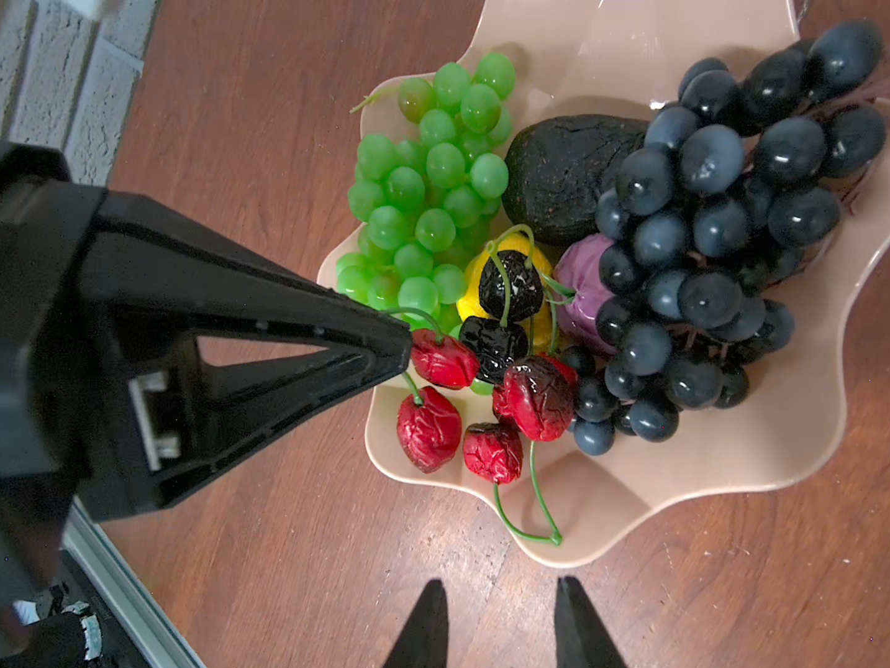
How far left or right should I steer the arm to line up with the pale pink fruit bowl near (602, 55), in centimeters?
5.2 to the right
In gripper-forward terms, how far away is the pale pink fruit bowl near (602, 55) from the tips, in centimeters?
18.7
For the tool to point directly at the pale pink fruit bowl near (602, 55), does it move up or down in the camera picture?
up
